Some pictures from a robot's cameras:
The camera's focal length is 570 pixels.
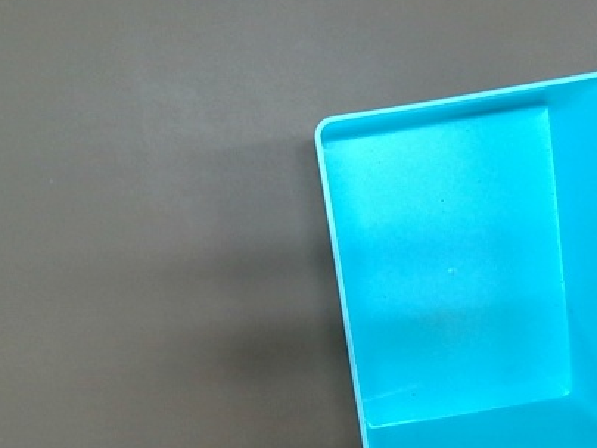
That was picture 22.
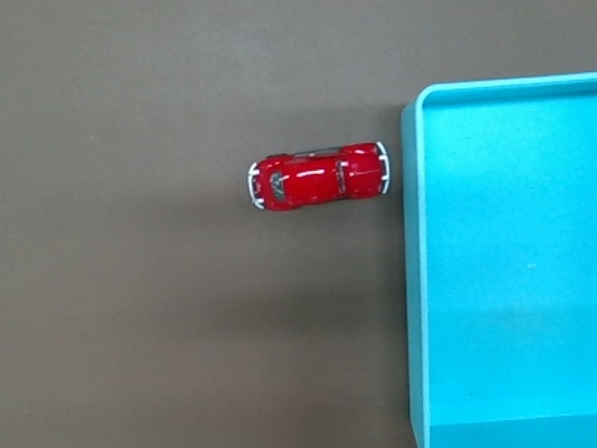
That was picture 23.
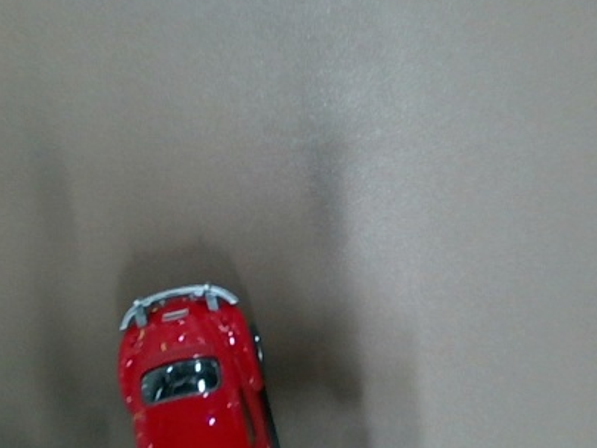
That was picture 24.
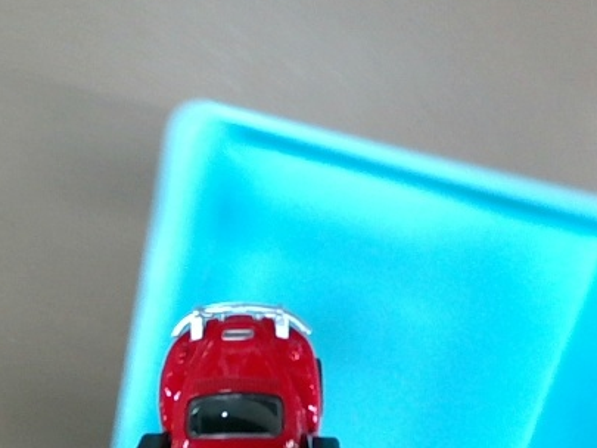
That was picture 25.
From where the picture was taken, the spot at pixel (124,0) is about 31cm away.
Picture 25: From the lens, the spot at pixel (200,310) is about 17cm away.
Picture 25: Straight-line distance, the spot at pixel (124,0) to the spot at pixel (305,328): 22cm.
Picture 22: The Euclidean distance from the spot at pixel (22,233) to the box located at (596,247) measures 53cm.
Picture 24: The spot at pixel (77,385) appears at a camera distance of 20cm.
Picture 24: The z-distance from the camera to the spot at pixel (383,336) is 20cm.
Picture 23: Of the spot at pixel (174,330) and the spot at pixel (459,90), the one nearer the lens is the spot at pixel (459,90).
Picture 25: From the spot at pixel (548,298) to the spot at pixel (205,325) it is 24cm.
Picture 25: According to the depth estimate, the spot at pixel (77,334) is 34cm from the camera.
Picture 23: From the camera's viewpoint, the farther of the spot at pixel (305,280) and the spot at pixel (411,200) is the spot at pixel (305,280).
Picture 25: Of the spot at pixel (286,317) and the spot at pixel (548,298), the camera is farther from the spot at pixel (548,298).
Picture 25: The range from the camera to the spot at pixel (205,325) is 16cm.
